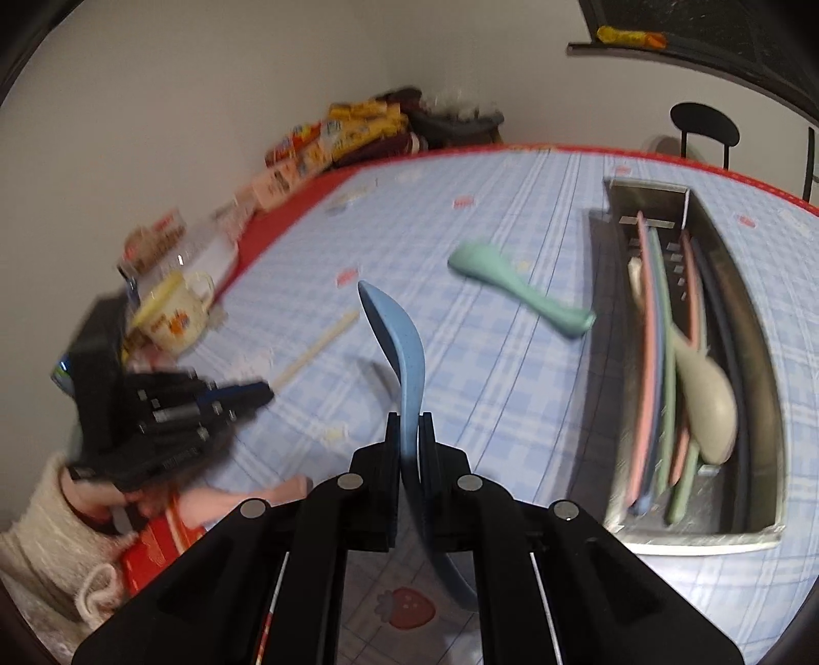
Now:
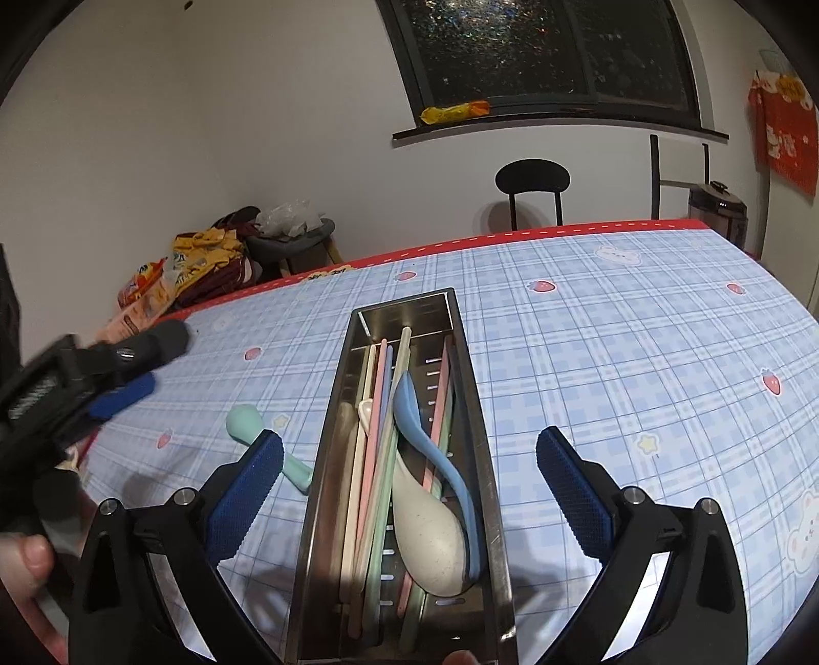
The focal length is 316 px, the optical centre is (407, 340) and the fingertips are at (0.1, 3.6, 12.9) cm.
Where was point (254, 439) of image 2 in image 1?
[502, 274]
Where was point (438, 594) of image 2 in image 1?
[717, 460]
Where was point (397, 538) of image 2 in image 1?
[688, 401]
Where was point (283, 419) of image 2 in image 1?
[526, 263]
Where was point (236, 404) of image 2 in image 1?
[458, 244]
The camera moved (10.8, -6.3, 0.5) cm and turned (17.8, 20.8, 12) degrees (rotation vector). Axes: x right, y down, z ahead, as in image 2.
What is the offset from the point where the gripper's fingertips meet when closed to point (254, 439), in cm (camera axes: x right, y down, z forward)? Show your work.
In image 1: (502, 274)
Lens distortion: too large to triangulate
Estimated depth ≈ 23.3 cm
Right of the camera ≈ -12.8 cm
Down from the camera ≈ 8.2 cm
Offset = (right, down, depth) - fingertips = (-12.8, 8.2, 23.3) - (0.1, 3.6, 12.9) = (-12.9, 4.6, 10.4) cm
Between the fingers? no
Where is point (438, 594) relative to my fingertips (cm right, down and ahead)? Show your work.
In image 1: (717, 460)
Lens distortion: too large to triangulate
Estimated depth ≈ 11.9 cm
Right of the camera ≈ 1.6 cm
Down from the camera ≈ 12.6 cm
Offset = (right, down, depth) - fingertips = (1.6, 12.6, 11.9) - (0.1, 3.6, 12.9) = (1.5, 9.0, -1.0) cm
Between the fingers? no
